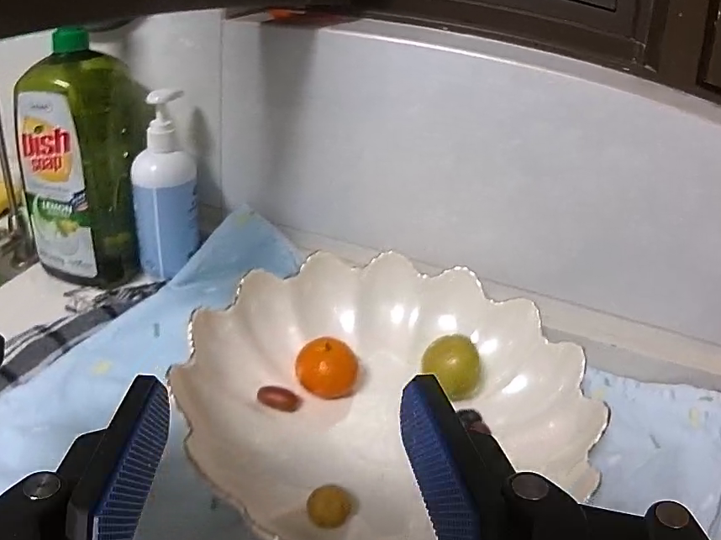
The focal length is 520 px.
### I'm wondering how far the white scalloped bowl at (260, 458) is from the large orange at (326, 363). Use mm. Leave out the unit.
84

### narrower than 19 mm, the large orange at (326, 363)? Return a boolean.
False

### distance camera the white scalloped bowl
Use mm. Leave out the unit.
318

